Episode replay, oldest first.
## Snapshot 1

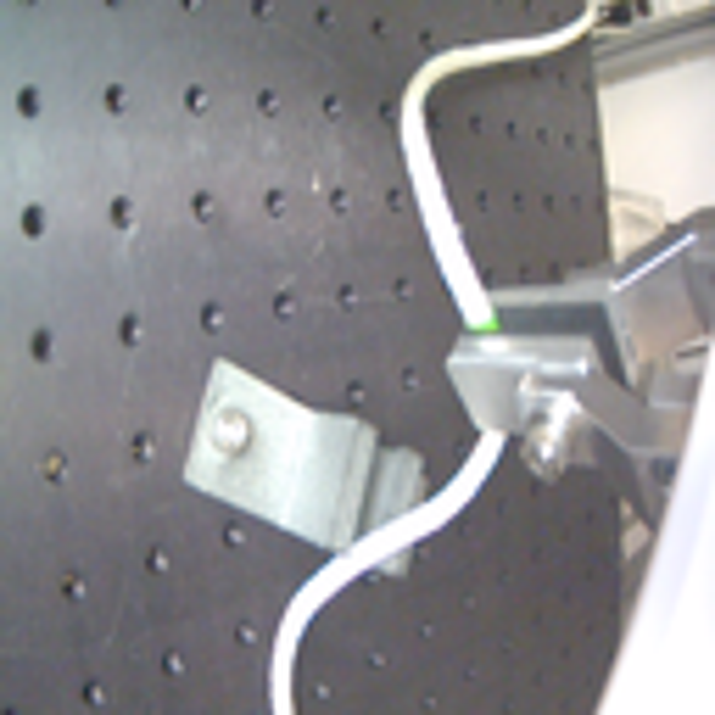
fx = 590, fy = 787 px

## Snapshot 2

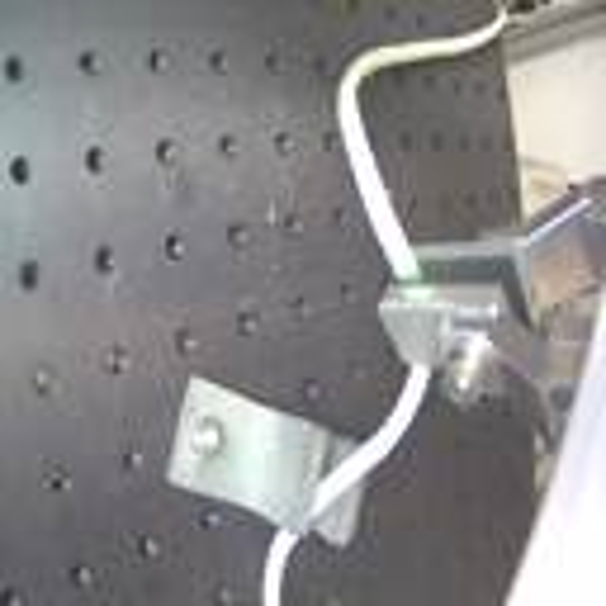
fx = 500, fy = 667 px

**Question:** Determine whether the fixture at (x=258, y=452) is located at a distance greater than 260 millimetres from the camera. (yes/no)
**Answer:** No.

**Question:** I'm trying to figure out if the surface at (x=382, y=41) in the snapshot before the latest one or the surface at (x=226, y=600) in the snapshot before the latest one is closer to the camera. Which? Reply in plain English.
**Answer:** the surface at (x=226, y=600) in the snapshot before the latest one

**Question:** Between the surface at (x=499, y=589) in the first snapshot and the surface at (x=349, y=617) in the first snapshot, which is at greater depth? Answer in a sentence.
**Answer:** The surface at (x=499, y=589) in the first snapshot is the farther one.

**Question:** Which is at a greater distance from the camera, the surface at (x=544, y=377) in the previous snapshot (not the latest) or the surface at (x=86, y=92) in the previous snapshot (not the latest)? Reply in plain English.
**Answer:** Looks like the surface at (x=86, y=92) in the previous snapshot (not the latest).

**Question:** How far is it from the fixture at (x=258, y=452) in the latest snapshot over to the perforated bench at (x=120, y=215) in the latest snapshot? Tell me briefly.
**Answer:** I get 80 millimetres.

